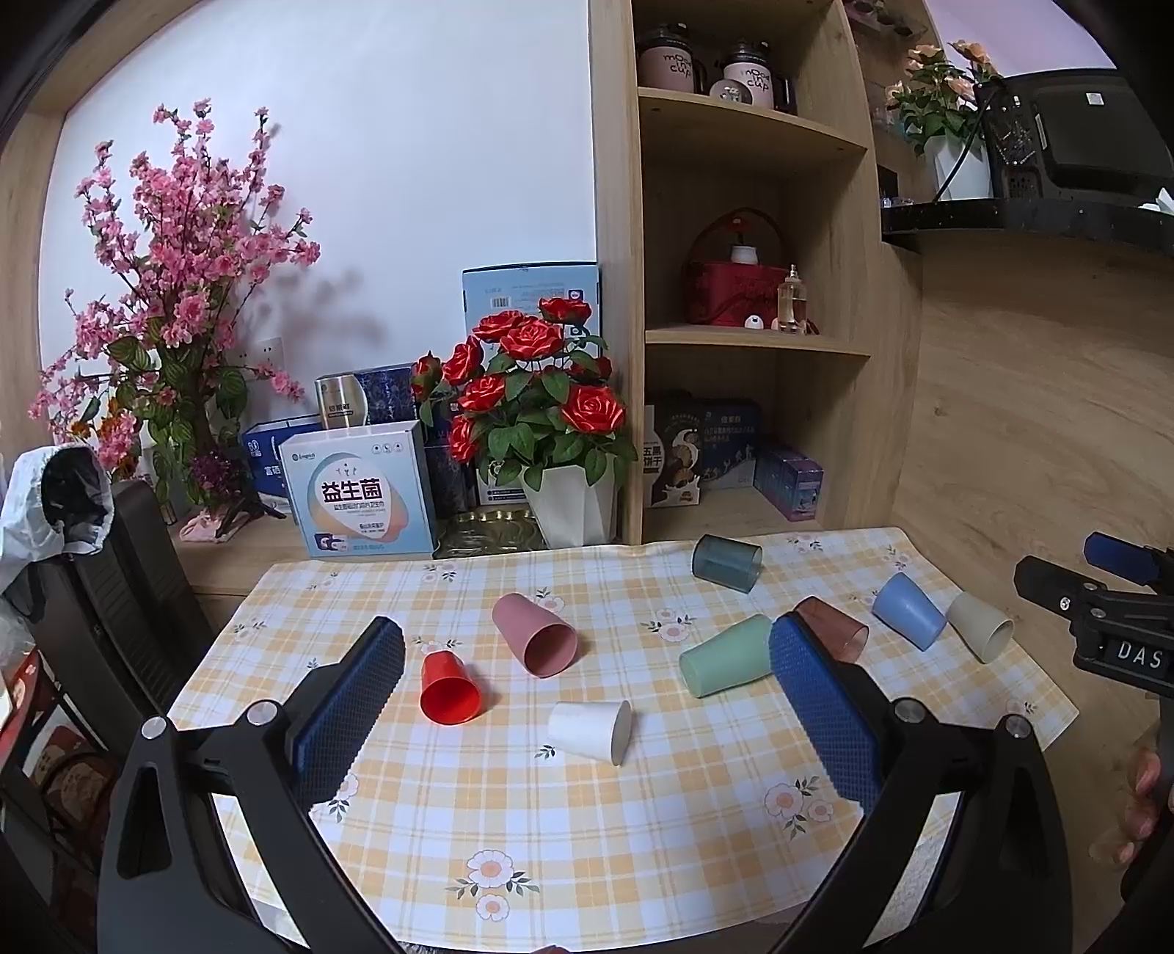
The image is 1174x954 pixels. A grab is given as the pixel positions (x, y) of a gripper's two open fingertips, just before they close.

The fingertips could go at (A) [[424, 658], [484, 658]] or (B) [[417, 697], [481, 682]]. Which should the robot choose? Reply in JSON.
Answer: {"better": "B", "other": "slips"}

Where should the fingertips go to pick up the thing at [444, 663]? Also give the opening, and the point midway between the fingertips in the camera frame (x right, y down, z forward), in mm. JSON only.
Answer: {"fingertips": [[415, 689], [478, 672]], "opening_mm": 72, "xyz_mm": [-149, 211, 444]}

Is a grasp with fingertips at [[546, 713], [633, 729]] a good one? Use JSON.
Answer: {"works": true}

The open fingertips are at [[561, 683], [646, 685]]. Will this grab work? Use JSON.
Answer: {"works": false, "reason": "misses"}

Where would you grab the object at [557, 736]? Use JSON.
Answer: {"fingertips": [[543, 724], [635, 722]]}

